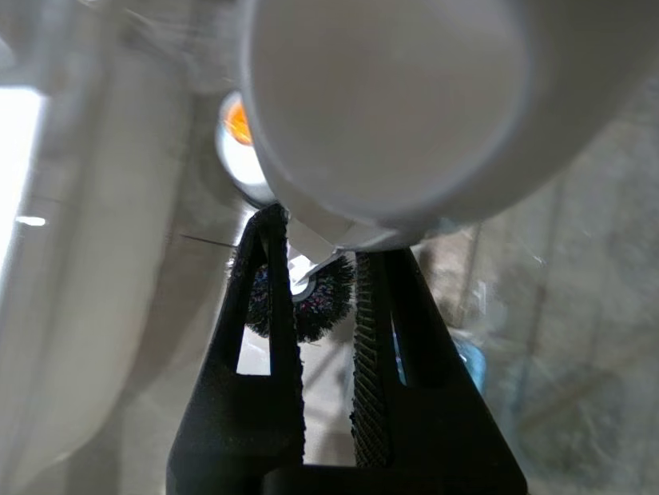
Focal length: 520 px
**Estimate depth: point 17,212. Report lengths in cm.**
21

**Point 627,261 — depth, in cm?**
63

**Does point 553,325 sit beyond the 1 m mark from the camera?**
No

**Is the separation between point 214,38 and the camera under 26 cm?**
No

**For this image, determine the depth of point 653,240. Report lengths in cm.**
64

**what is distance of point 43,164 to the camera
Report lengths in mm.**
216

